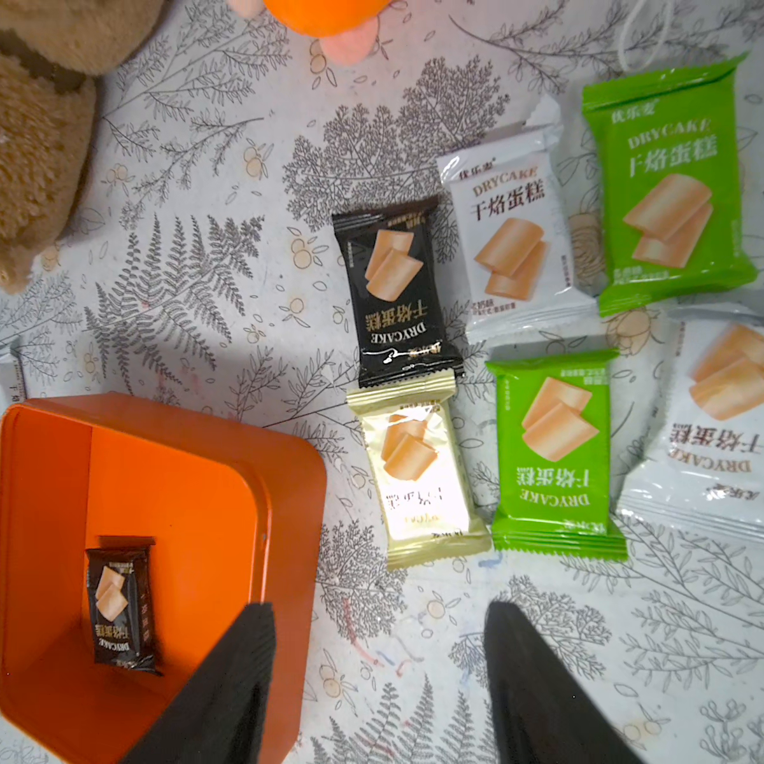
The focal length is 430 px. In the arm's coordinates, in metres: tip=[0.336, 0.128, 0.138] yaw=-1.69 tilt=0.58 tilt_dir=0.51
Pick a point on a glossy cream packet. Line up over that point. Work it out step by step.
Glossy cream packet: at (433, 526)
Spot straight below the gripper: (466, 501)
Offset right in the image ≈ -0.016 m
Offset up in the image ≈ -0.013 m
Image right, in the arm's axes = (cos(yaw), sin(yaw)) = (cos(-1.69), sin(-1.69)) = (-0.119, -0.993)
Image up, in the arm's axes = (-sin(yaw), cos(yaw)) = (0.993, -0.119)
Move = offset right × image right + offset up × image up = -0.016 × (-0.119, -0.993) + (-0.013) × (0.993, -0.119) = (-0.011, 0.017) m
Target = tip + move = (0.336, 0.128) + (-0.011, 0.017) = (0.325, 0.145) m
Length of the move = √((-0.011)² + 0.017²) = 0.02025 m
Lined up before moving (within 0.02 m)? 0.02025 ≥ 0.02, so no
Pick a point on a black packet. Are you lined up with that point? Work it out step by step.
Black packet: at (400, 327)
Spot straight below the gripper: (466, 501)
Offset right in the image ≈ -0.031 m
Offset up in the image ≈ 0.074 m
Image right, in the arm's axes = (cos(yaw), sin(yaw)) = (cos(-1.69), sin(-1.69)) = (-0.119, -0.993)
Image up, in the arm's axes = (-sin(yaw), cos(yaw)) = (0.993, -0.119)
Move = offset right × image right + offset up × image up = -0.031 × (-0.119, -0.993) + 0.074 × (0.993, -0.119) = (0.077, 0.022) m
Target = tip + move = (0.336, 0.128) + (0.077, 0.022) = (0.413, 0.150) m
Length of the move = √(0.077² + 0.022²) = 0.080 m
Lined up (within 0.02 m)? 0.080 ≥ 0.02, so no
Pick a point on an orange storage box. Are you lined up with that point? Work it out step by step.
Orange storage box: at (111, 465)
Spot straight below the gripper: (466, 501)
Offset right in the image ≈ -0.244 m
Offset up in the image ≈ -0.006 m (measured parallel to the ground, though from here the point appears above the landing spot)
Image right, in the arm's axes = (cos(yaw), sin(yaw)) = (cos(-1.69), sin(-1.69)) = (-0.119, -0.993)
Image up, in the arm's axes = (-sin(yaw), cos(yaw)) = (0.993, -0.119)
Move = offset right × image right + offset up × image up = -0.244 × (-0.119, -0.993) + (-0.006) × (0.993, -0.119) = (0.023, 0.243) m
Target = tip + move = (0.336, 0.128) + (0.023, 0.243) = (0.359, 0.371) m
Length of the move = √(0.023² + 0.243²) = 0.244 m
Lined up (within 0.02 m)? 0.244 ≥ 0.02, so no
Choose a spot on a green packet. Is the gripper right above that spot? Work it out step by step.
Green packet: at (663, 120)
Spot straight below the gripper: (466, 501)
Offset right in the image ≈ 0.073 m
Offset up in the image ≈ 0.144 m
Image right, in the arm's axes = (cos(yaw), sin(yaw)) = (cos(-1.69), sin(-1.69)) = (-0.119, -0.993)
Image up, in the arm's axes = (-sin(yaw), cos(yaw)) = (0.993, -0.119)
Move = offset right × image right + offset up × image up = 0.073 × (-0.119, -0.993) + 0.144 × (0.993, -0.119) = (0.134, -0.090) m
Target = tip + move = (0.336, 0.128) + (0.134, -0.090) = (0.470, 0.038) m
Length of the move = √(0.134² + (-0.090)²) = 0.161 m
Lined up (within 0.02 m)? 0.161 ≥ 0.02, so no
